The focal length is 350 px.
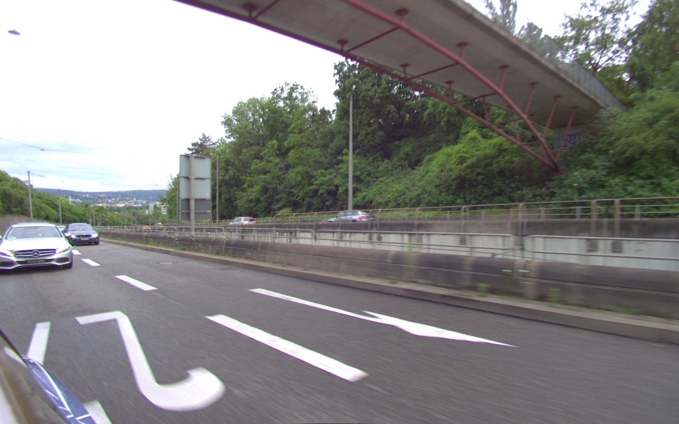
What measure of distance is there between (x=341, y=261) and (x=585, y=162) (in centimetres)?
2027

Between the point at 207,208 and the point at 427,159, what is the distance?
21993 millimetres

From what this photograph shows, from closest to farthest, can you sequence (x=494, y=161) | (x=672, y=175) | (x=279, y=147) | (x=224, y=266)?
(x=224, y=266) < (x=672, y=175) < (x=494, y=161) < (x=279, y=147)

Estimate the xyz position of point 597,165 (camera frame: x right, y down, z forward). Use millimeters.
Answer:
(15392, -2581, 20631)

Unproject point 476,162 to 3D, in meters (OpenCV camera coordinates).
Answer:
(9.86, -3.27, 24.49)

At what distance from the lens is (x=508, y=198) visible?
2401cm

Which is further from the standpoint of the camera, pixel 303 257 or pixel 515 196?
pixel 515 196

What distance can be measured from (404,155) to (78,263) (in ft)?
96.6

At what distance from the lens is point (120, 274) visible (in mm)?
10298

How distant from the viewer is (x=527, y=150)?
23590 mm

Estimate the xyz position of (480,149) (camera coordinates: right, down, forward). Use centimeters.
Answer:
(1069, -438, 2578)

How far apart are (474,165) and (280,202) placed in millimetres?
26372

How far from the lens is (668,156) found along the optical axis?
17886 millimetres

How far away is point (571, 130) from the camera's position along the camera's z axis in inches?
1039

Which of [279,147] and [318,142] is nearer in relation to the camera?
[318,142]

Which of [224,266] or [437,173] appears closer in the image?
[224,266]

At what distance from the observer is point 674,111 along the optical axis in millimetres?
18988

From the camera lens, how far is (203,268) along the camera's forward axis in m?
11.5

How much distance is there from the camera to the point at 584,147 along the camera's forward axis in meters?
22.9

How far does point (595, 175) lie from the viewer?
19488mm

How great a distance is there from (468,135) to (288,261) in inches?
984

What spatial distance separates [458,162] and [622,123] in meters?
9.46

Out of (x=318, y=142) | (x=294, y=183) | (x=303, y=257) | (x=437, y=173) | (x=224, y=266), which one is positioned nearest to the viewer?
(x=303, y=257)
